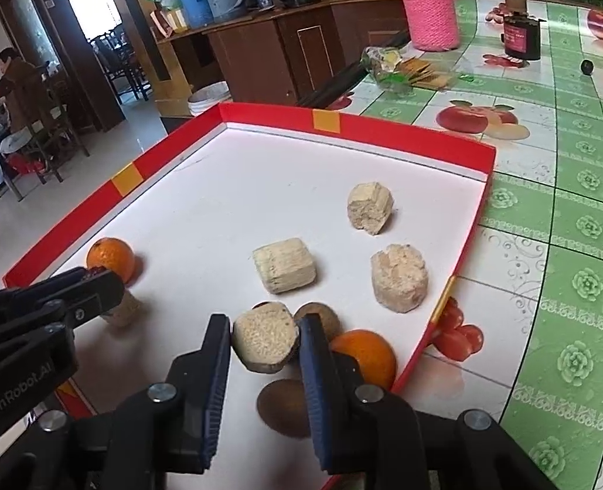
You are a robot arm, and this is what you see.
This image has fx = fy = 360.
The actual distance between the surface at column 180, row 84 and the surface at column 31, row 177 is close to 227.8 cm.
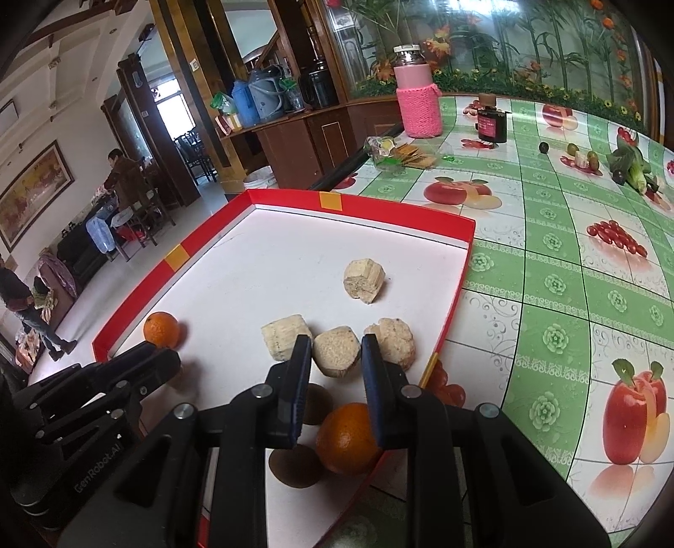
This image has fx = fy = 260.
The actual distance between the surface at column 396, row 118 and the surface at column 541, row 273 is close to 128.4 cm.
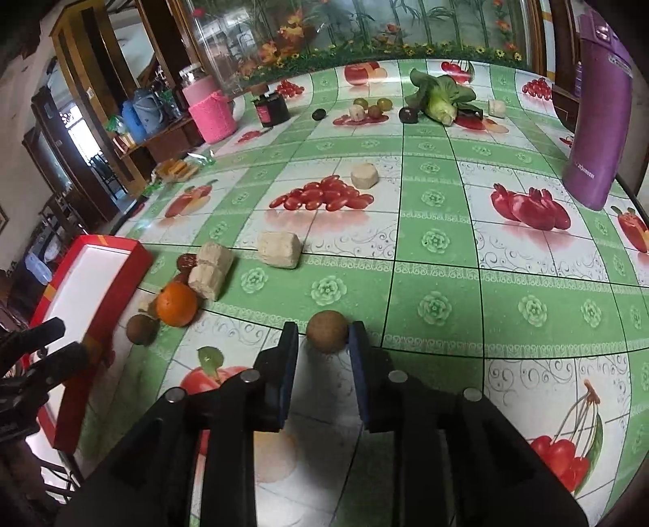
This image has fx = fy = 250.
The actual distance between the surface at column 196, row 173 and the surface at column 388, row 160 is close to 30.6 cm.
